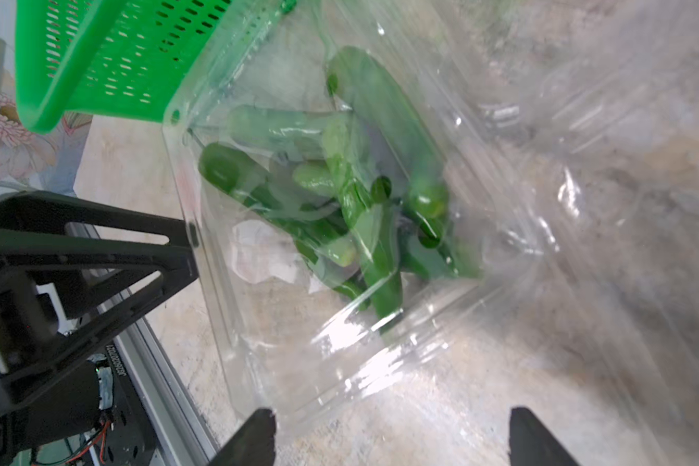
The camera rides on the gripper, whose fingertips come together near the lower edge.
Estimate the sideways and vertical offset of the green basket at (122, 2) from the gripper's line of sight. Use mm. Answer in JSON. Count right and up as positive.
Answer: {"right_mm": -146, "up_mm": 109}
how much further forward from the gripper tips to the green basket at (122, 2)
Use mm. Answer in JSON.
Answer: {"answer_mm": 157}
